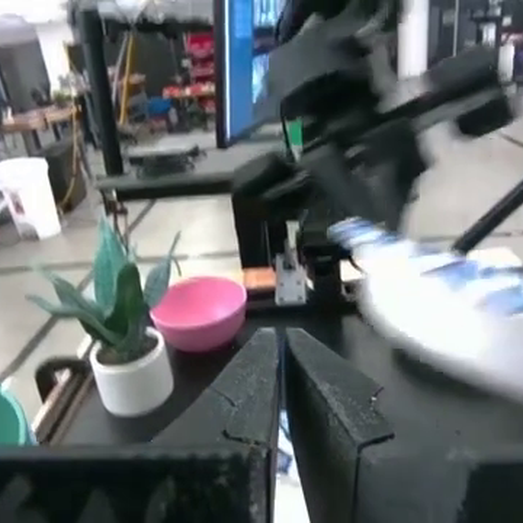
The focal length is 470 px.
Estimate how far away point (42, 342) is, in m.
2.46
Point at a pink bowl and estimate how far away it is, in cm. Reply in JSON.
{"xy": [202, 331], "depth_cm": 65.6}
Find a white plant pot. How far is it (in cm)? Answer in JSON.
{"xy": [135, 384], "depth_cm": 58.8}
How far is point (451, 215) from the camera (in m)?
3.25
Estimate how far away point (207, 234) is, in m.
3.48
